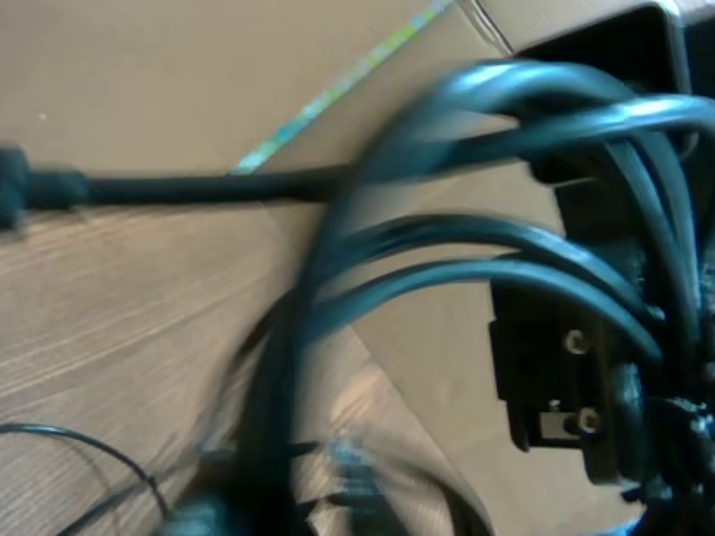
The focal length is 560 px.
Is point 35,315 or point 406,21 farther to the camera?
point 406,21

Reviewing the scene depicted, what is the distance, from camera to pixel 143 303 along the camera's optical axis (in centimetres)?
54.7

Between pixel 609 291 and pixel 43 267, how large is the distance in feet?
1.55

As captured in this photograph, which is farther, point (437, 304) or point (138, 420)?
point (437, 304)

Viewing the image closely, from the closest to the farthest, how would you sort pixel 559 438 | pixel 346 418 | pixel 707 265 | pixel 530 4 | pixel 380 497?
pixel 380 497, pixel 707 265, pixel 559 438, pixel 346 418, pixel 530 4

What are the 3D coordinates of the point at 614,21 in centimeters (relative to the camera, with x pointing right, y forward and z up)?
(6.6, 15.3, 6.4)

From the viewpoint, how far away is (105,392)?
1.453 feet

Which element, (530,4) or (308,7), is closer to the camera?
(308,7)

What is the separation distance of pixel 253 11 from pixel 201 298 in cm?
31.8

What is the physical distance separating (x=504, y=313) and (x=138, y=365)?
1.321 ft

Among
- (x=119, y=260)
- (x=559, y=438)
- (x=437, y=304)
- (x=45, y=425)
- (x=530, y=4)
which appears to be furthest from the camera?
(x=437, y=304)

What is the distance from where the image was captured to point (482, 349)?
3.008ft

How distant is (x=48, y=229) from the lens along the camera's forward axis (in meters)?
0.49

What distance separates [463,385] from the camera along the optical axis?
93.4cm

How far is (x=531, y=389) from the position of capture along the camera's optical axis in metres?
0.19

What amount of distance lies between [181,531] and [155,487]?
1.385ft

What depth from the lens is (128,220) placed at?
605 millimetres

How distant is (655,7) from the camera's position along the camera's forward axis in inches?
5.86

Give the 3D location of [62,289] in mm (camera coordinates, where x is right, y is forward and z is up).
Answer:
(-261, 467, -19)

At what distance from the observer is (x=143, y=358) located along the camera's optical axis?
19.82 inches

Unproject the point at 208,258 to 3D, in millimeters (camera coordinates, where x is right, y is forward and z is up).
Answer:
(-192, 703, 12)

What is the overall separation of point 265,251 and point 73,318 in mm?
409

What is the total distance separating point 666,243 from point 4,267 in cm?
46.7
